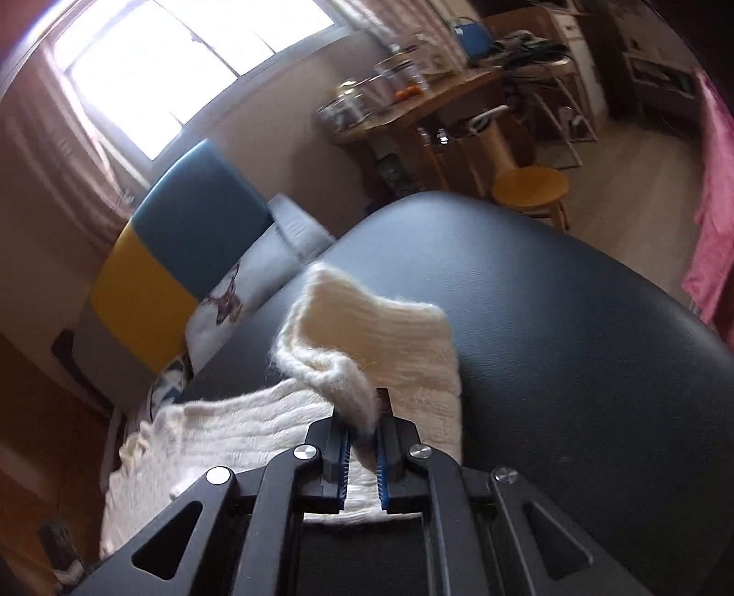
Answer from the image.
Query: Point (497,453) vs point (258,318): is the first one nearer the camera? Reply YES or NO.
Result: YES
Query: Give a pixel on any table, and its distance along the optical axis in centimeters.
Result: (551,344), 14 cm
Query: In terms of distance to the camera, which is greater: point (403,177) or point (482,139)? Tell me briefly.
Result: Farther: point (403,177)
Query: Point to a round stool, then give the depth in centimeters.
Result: (530,184), 64 cm
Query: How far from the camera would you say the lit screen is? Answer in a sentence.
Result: I don't see the lit screen anywhere in the frame.
